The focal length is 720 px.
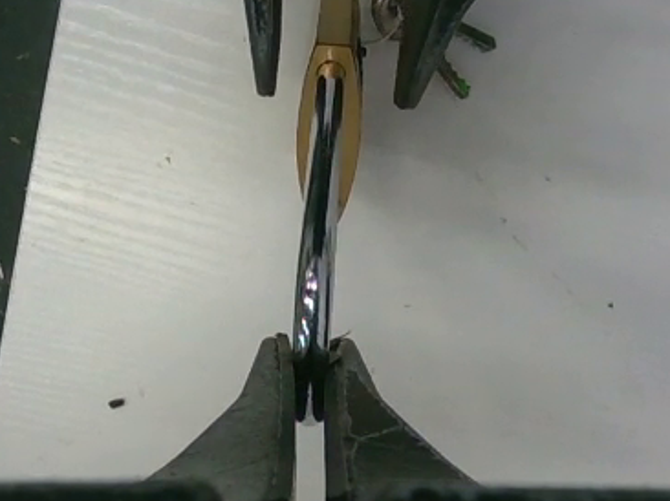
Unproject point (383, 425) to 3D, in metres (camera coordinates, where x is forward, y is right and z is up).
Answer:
(0.096, 0.007, -0.024)

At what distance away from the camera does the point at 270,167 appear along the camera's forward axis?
0.242 metres

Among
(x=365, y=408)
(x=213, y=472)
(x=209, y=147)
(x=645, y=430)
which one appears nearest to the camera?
(x=213, y=472)

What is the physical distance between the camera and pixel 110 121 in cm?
23.7

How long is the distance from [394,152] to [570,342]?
0.095 m

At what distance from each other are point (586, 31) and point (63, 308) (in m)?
0.202

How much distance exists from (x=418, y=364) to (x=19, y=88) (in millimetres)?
172

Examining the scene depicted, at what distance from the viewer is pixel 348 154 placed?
0.182 m

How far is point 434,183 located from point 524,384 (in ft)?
0.269

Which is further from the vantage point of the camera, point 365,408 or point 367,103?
point 367,103

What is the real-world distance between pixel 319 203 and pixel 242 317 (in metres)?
0.119

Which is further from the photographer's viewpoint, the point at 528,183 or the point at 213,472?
the point at 528,183

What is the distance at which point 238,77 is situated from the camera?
0.776 ft

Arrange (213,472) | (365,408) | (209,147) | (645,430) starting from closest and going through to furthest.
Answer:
1. (213,472)
2. (365,408)
3. (209,147)
4. (645,430)

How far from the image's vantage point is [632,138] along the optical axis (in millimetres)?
248

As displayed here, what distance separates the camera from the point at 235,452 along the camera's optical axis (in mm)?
86

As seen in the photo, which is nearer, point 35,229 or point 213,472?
point 213,472

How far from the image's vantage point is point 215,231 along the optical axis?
245 millimetres

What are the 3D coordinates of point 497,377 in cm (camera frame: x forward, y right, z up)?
(26.1, 5.9, -4.7)

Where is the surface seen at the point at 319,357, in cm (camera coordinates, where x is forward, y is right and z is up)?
(12.8, -0.3, -1.9)

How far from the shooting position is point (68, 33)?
0.758ft

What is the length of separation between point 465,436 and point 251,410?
180mm

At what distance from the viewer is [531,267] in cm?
25.4
